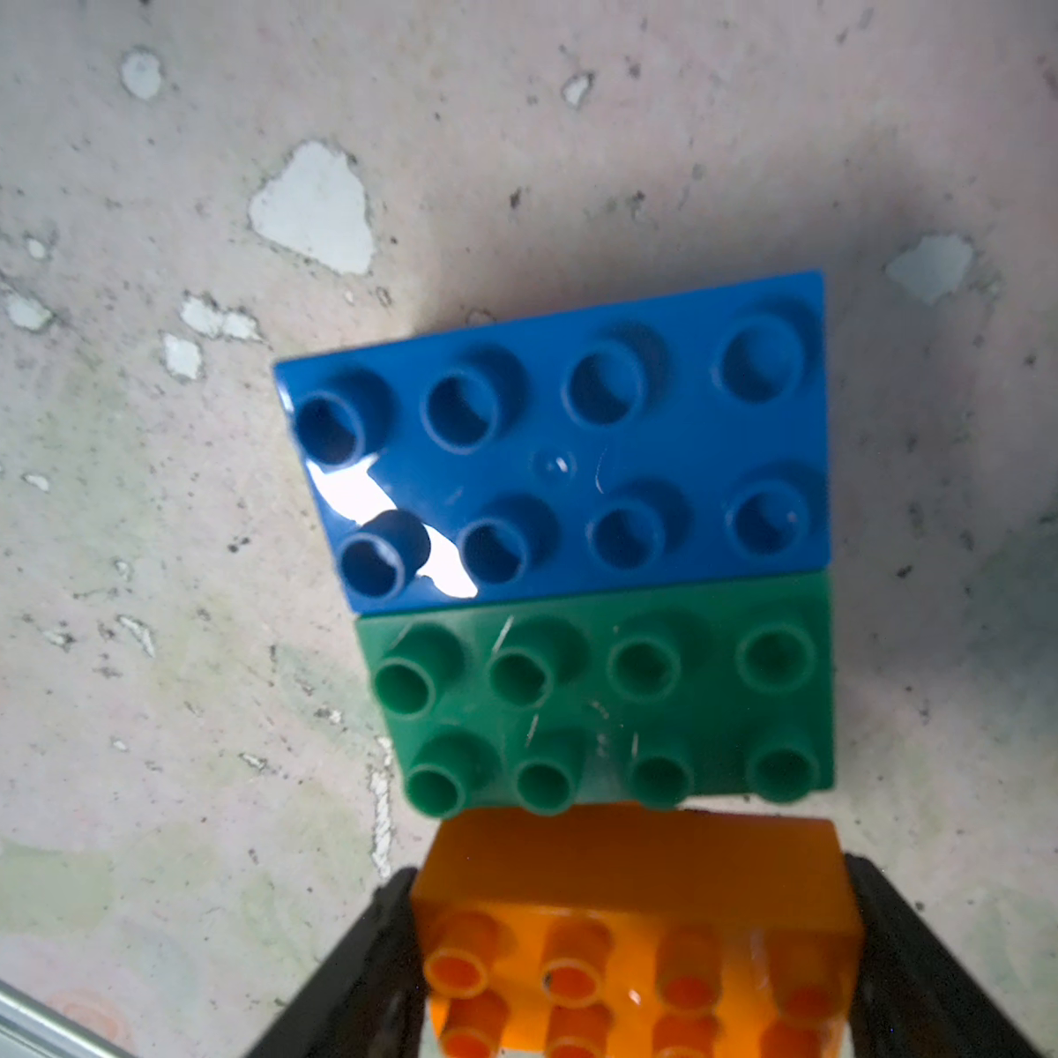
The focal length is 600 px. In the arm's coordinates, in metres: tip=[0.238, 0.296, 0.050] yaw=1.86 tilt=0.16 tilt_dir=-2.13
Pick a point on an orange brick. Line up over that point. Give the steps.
Orange brick: pixel (632, 856)
Going straight down, the gripper lands at: (621, 886)
Error right in the image ≈ 0.002 m
Error up in the image ≈ 0.011 m
Image right, in the arm's axes = (cos(yaw), sin(yaw)) = (cos(1.86), sin(1.86)) = (-0.285, 0.958)
Image up, in the arm's axes = (-sin(yaw), cos(yaw)) = (-0.958, -0.285)
Move = error right × image right + error up × image up = 0.002 × (-0.285, 0.958) + 0.011 × (-0.958, -0.285) = (-0.011, -0.001) m
New position = tip + move = (0.238, 0.296) + (-0.011, -0.001) = (0.227, 0.295) m
Length of the move = √((-0.011)² + (-0.001)²) = 0.011 m
Already lined up (within 0.02 m)? 0.011 < 0.02, so yes
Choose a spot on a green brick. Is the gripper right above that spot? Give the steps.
Green brick: pixel (607, 696)
Going straight down, the gripper lands at: (621, 886)
Error right in the image ≈ -0.002 m
Error up in the image ≈ 0.035 m
Image right, in the arm's axes = (cos(yaw), sin(yaw)) = (cos(1.86), sin(1.86)) = (-0.285, 0.958)
Image up, in the arm's axes = (-sin(yaw), cos(yaw)) = (-0.958, -0.285)
Move = error right × image right + error up × image up = -0.002 × (-0.285, 0.958) + 0.035 × (-0.958, -0.285) = (-0.033, -0.012) m
New position = tip + move = (0.238, 0.296) + (-0.033, -0.012) = (0.205, 0.284) m
Length of the move = √((-0.033)² + (-0.012)²) = 0.035 m
Lined up (within 0.02 m)? 0.035 ≥ 0.02, so no
